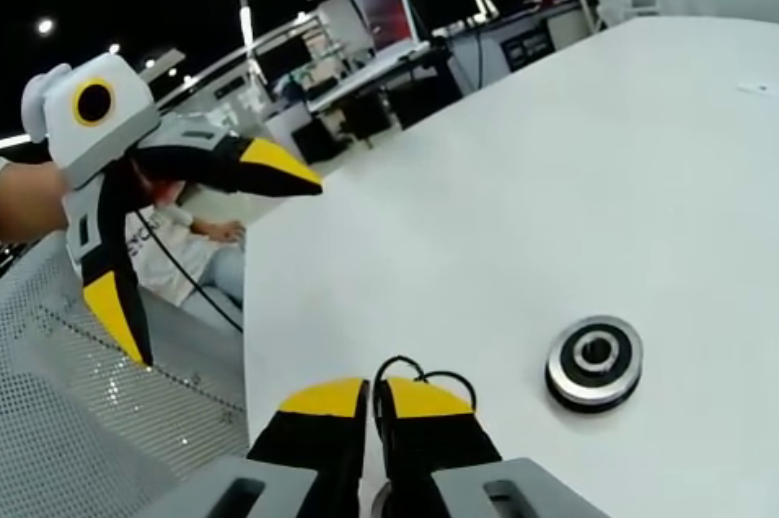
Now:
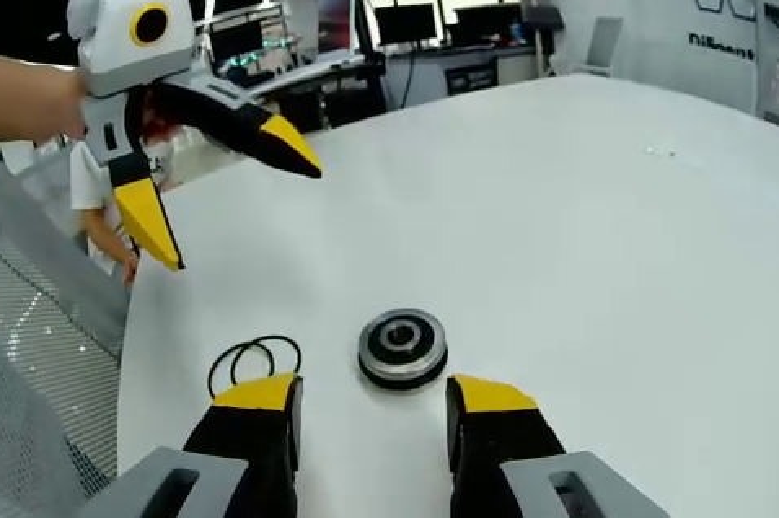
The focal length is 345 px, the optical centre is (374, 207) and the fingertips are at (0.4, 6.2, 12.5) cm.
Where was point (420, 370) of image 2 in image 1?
[619, 392]
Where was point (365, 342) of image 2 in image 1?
[558, 361]
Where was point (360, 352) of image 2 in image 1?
[552, 374]
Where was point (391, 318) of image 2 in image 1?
[583, 328]
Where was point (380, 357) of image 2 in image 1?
[575, 379]
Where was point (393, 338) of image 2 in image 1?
[588, 354]
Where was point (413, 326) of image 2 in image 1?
[609, 338]
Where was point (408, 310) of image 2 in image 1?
[596, 317]
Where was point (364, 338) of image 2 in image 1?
[555, 355]
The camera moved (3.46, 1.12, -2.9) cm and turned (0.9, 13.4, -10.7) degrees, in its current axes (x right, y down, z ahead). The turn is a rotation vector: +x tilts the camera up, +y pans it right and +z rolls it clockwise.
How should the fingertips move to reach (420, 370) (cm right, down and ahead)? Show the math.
Match in image 1: (619, 392)
Lens distortion: too large to triangulate
Depth ≈ 13.6 cm
Right of the camera ≈ 2.0 cm
Down from the camera ≈ 7.0 cm
Offset = (right, down, depth) - fingertips = (2.0, 7.0, 13.6) - (0.4, 6.2, 12.5) = (1.6, 0.8, 1.1) cm
If I closed now, would that point be between the fingertips? maybe
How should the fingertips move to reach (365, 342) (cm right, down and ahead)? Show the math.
Match in image 1: (558, 361)
Lens distortion: too large to triangulate
Depth ≈ 15.3 cm
Right of the camera ≈ -0.4 cm
Down from the camera ≈ 6.3 cm
Offset = (right, down, depth) - fingertips = (-0.4, 6.3, 15.3) - (0.4, 6.2, 12.5) = (-0.8, 0.1, 2.8) cm
If I closed now, would that point be between the fingertips? no
